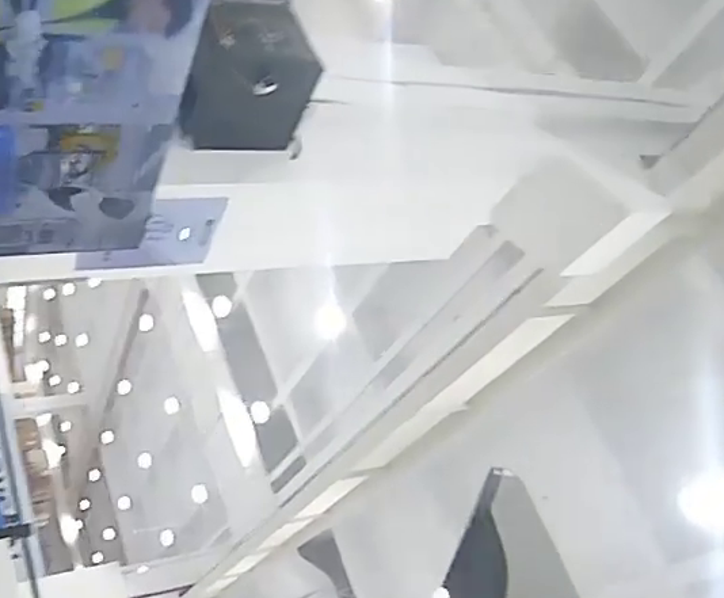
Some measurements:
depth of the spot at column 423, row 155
Approximately 15.5 feet.
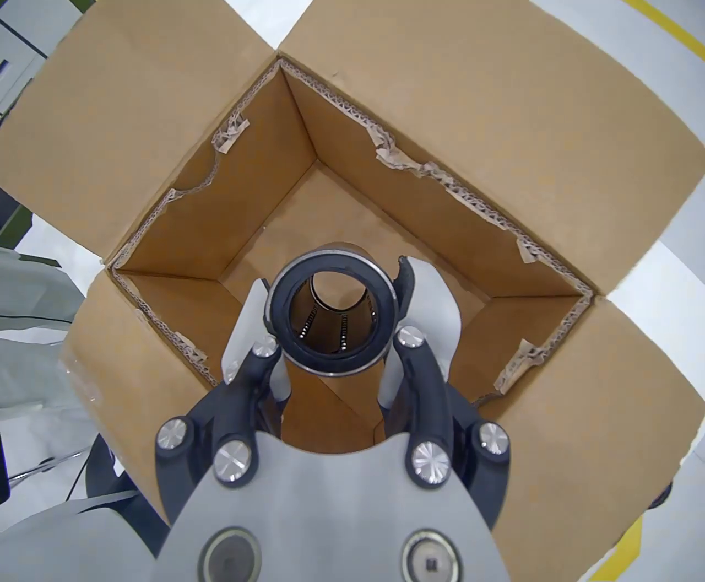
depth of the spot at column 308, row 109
Approximately 0.8 feet.
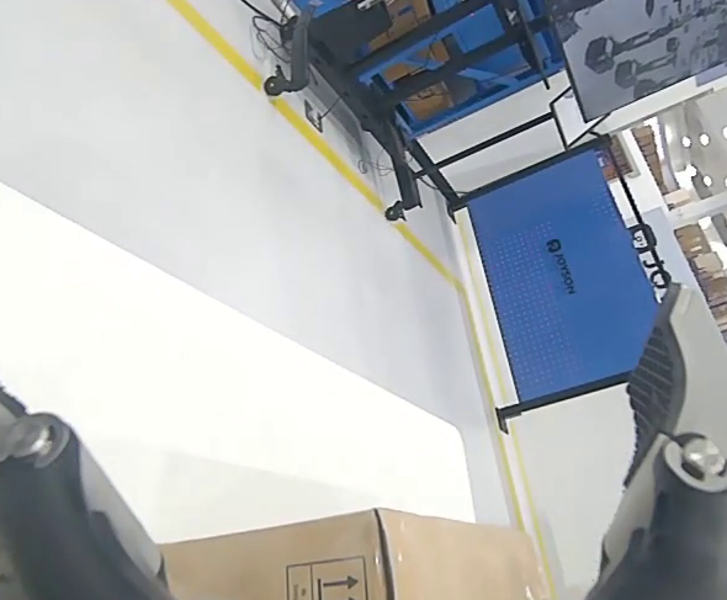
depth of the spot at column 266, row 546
Approximately 1.1 feet.
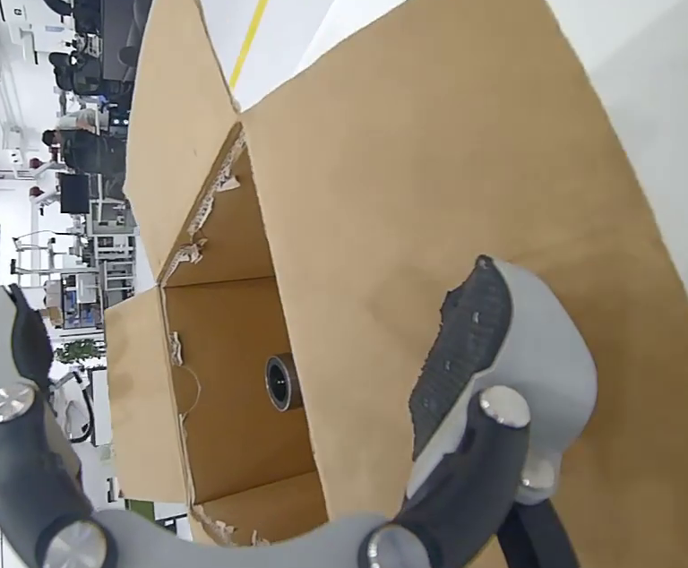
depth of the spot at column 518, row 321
Approximately 0.3 feet.
